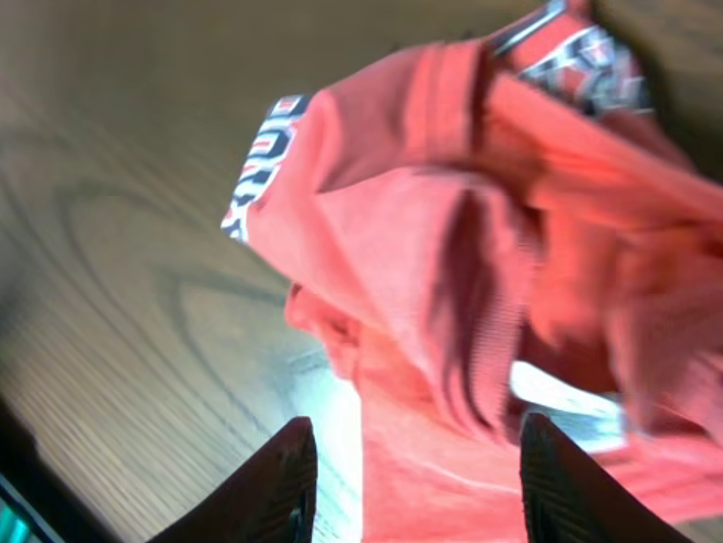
What is the separation between the fingertips and the white care label? (Unit: m) Reply in plain English.
Close to 0.089 m.
